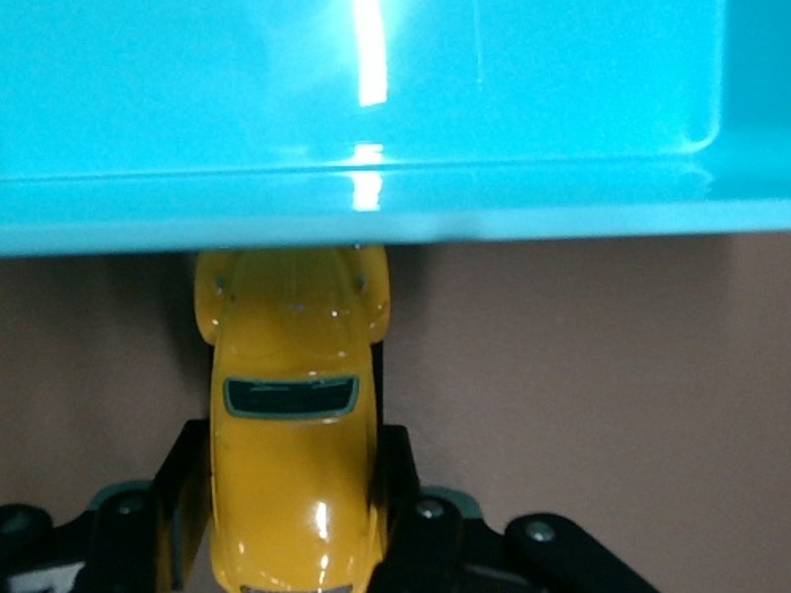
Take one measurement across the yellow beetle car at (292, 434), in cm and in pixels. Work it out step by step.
Physical size ~ 3.8 cm
Edge pixels: (210, 437), (378, 432)
Size in pixels = sqrt((378 - 210)**2 + (437 - 432)**2) = 168 px
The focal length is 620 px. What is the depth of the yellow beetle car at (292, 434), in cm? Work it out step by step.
Depth = focal length * physical size / size in pixels = 620 * 3.8 / 168 = 14.0 cm
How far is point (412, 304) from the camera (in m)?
0.18
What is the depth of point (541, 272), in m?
0.18
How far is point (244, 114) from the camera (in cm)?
17.3
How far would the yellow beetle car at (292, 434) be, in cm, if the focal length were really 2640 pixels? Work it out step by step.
Depth = focal length * physical size / size in pixels = 2640 * 3.8 / 168 = 59.7 cm
